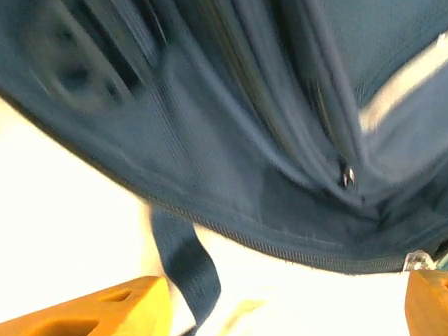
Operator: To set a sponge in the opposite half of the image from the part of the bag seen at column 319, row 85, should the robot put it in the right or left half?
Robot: left
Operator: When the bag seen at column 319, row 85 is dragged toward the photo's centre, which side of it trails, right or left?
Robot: right
